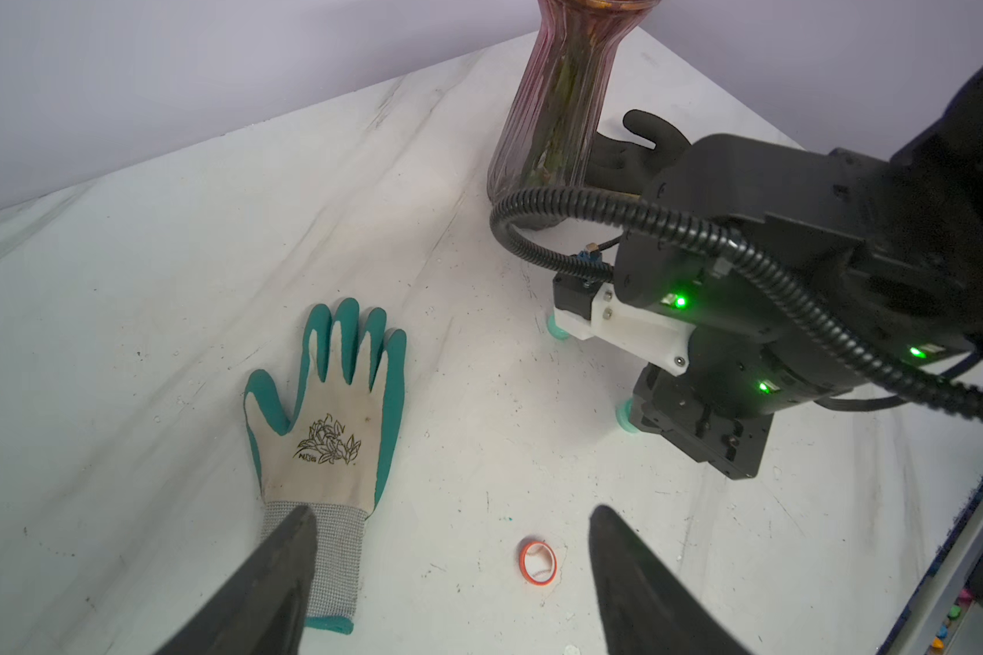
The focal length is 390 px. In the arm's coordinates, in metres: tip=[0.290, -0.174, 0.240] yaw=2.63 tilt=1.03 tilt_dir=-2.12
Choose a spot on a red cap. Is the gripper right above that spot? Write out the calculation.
Red cap: pixel (537, 560)
Where the gripper would land: (440, 556)
Gap right in the image ~ 0.071 m
Gap up in the image ~ -0.004 m
Image right, in the arm's axes = (cos(yaw), sin(yaw)) = (cos(2.63), sin(2.63)) = (-0.872, 0.490)
Image up, in the arm's axes = (-sin(yaw), cos(yaw)) = (-0.490, -0.872)
Move = gap right * image right + gap up * image up = 0.071 * (-0.872, 0.490) + (-0.004) * (-0.490, -0.872) = (-0.060, 0.038) m
Target = tip + move = (0.290, -0.174) + (-0.060, 0.038) = (0.230, -0.136) m
Distance to move = sqrt((-0.060)**2 + 0.038**2) = 0.071 m
Lined up (within 0.02 m)? 0.071 >= 0.02, so no
